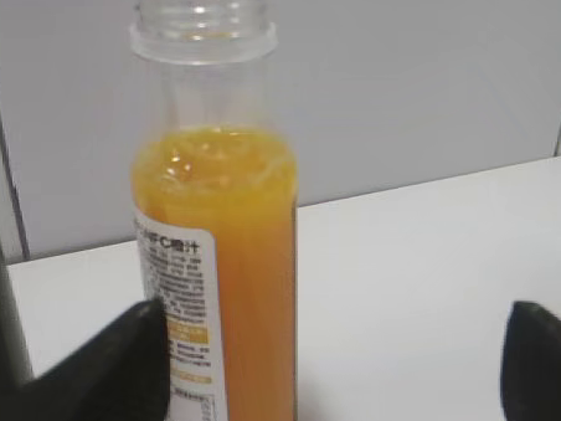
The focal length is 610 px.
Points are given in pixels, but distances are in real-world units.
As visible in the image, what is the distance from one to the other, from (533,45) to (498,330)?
0.244 m

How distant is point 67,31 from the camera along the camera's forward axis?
0.344 meters

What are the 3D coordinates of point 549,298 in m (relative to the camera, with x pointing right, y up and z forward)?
(0.158, -0.052, 0.352)

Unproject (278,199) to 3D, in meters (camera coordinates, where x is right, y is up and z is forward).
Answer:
(-0.001, 0.004, 0.194)

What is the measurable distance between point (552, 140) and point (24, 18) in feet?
1.373

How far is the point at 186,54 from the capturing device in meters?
0.175

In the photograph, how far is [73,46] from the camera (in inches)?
13.75

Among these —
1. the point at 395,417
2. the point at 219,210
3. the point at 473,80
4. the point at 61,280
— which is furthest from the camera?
the point at 473,80

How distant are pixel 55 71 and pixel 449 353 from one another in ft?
0.872

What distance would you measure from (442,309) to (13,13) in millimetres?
283

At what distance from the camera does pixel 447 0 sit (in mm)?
414

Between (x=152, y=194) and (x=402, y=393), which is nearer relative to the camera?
(x=152, y=194)

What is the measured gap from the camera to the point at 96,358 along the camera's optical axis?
0.095m

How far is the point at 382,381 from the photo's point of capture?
298 mm

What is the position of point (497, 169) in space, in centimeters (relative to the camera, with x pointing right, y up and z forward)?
(18.4, 3.5, 50.8)

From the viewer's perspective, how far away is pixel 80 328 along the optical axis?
0.336 m

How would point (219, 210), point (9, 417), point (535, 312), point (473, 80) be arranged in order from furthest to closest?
point (473, 80) > point (219, 210) > point (535, 312) > point (9, 417)

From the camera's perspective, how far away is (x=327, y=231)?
413mm

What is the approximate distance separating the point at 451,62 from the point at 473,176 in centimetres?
10.2

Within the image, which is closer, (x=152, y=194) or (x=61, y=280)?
(x=152, y=194)

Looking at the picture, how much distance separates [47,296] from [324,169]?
0.202 meters

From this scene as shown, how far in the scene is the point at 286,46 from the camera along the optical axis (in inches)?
15.61
